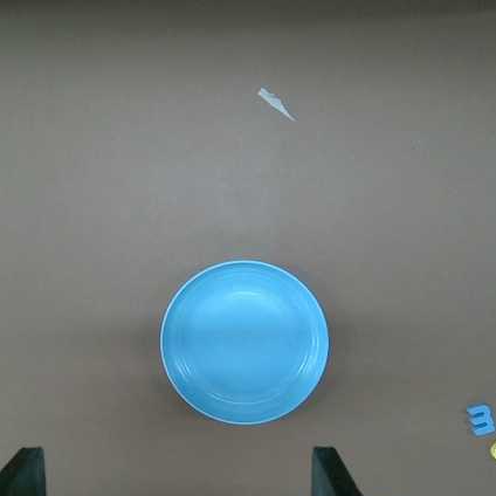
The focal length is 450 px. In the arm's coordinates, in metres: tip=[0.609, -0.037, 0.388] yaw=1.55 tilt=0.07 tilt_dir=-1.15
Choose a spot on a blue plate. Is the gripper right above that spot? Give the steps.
Blue plate: pixel (245, 333)
Where the gripper would land: (220, 299)
Offset right in the picture: about 0.030 m
Offset up in the picture: about -0.042 m
Picture right, in the arm's axes = (cos(yaw), sin(yaw)) = (cos(1.55), sin(1.55)) = (0.021, 1.000)
Picture up, in the arm's axes = (-sin(yaw), cos(yaw)) = (-1.000, 0.021)
Move = offset right * picture right + offset up * picture up = 0.030 * (0.021, 1.000) + (-0.042) * (-1.000, 0.021) = (0.043, 0.029) m
New position = tip + move = (0.609, -0.037) + (0.043, 0.029) = (0.652, -0.008) m
Distance to move = sqrt(0.043^2 + 0.029^2) = 0.052 m
Lined up (within 0.02 m)? 0.052 >= 0.02, so no
